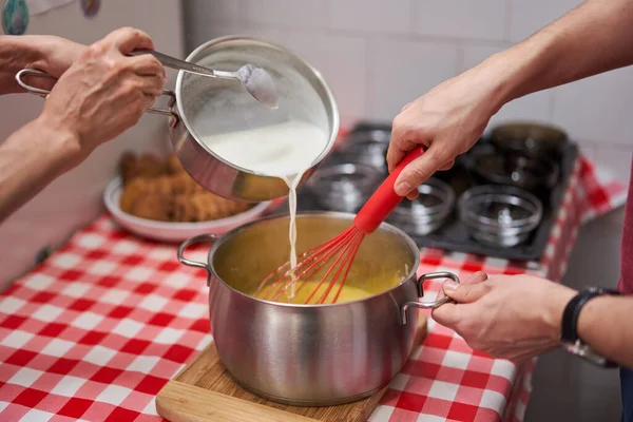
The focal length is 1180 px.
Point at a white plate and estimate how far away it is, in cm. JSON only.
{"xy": [167, 226], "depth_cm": 151.1}
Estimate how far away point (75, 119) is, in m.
1.106
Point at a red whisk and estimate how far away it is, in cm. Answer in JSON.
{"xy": [337, 247], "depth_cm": 123.1}
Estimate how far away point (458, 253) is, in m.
1.508
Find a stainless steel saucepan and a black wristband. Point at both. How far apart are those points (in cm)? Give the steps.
Stainless steel saucepan: at (237, 112), depth ~ 126.3 cm
Black wristband: at (573, 321), depth ~ 102.3 cm
Offset in the image plane ~ 36.8 cm
Depth offset = 126.3 - 102.3 = 24.0 cm
Straight-line distance = sqrt(offset in the image plane**2 + depth offset**2) = sqrt(36.8**2 + 24.0**2) = 43.9 cm
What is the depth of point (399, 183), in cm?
115.5
